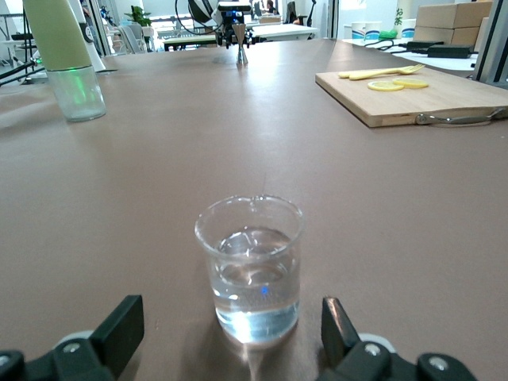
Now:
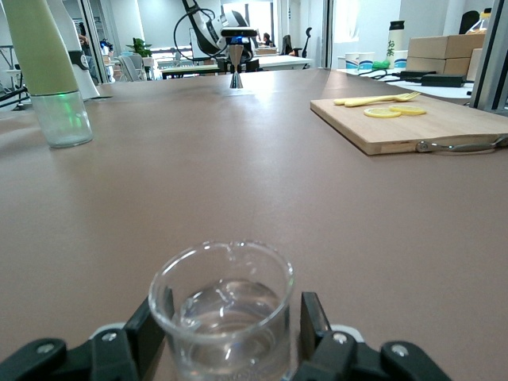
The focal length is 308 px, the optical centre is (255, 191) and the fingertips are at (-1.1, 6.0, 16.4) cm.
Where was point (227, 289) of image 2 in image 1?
[251, 236]
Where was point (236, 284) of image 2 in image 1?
[258, 232]
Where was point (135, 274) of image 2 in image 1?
[162, 234]
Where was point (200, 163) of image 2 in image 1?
[212, 136]
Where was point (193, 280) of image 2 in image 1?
[224, 227]
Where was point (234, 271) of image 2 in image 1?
[256, 220]
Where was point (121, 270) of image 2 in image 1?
[150, 231]
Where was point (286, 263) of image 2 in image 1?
[298, 211]
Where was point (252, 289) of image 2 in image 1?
[271, 236]
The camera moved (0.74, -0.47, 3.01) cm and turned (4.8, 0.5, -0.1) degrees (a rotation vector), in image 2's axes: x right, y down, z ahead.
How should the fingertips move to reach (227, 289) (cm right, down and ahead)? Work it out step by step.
Same point in image 1: (251, 236)
Lens distortion: small
Without the rotation = (251, 236) rotated by (-4.8, -0.5, 0.1) degrees = (248, 263)
Disparity in y = 263 - 289 = -26 px
Pixels from centre = 263 - 191 = 72 px
Depth = (focal length * move down - pixels from centre * move ahead) / disparity = (308 * (-0.47) - 72 * 3.01) / (-26) = (-144.76 - 216.72) / (-26) = -361.48 / (-26) = 13.9 cm
Right of the camera = (x - centre x) * depth / focal length = (227 - 255) * 13.9 / 308 = -1.3 cm
Down from the camera = (y - centre y) * depth / focal length = (289 - 191) * 13.9 / 308 = 4.4 cm
Offset = (right, down, depth) - fingertips = (-1.3, 4.4, 13.9) - (-1.1, 6.0, 16.4) = (-0.2, -1.6, -2.5) cm
Would the fingertips close on that exact spot? no
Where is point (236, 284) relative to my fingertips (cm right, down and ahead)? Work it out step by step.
Same point in image 1: (258, 232)
Lens distortion: small
Without the rotation = (258, 232) rotated by (-4.8, -0.5, 0.1) degrees = (255, 259)
Disparity in y = 259 - 284 = -25 px
Pixels from centre = 259 - 191 = 68 px
Depth = (focal length * move down - pixels from centre * move ahead) / disparity = (308 * (-0.47) - 68 * 3.01) / (-25) = (-144.76 - 204.68) / (-25) = -349.44 / (-25) = 14.0 cm
Right of the camera = (x - centre x) * depth / focal length = (236 - 255) * 14.0 / 308 = -0.9 cm
Down from the camera = (y - centre y) * depth / focal length = (284 - 191) * 14.0 / 308 = 4.2 cm
Offset = (right, down, depth) - fingertips = (-0.9, 4.2, 14.0) - (-1.1, 6.0, 16.4) = (0.2, -1.8, -2.4) cm
Would the fingertips close on that exact spot? no
